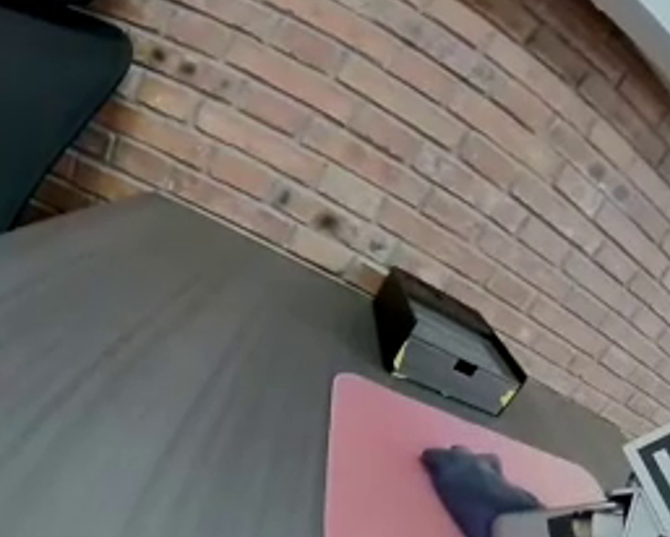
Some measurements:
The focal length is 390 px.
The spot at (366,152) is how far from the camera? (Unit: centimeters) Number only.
69.7

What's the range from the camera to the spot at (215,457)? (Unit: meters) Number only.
0.252

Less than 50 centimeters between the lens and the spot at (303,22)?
No

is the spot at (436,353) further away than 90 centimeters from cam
No

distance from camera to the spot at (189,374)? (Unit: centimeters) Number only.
32.2

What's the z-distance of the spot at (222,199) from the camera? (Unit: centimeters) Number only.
73.0

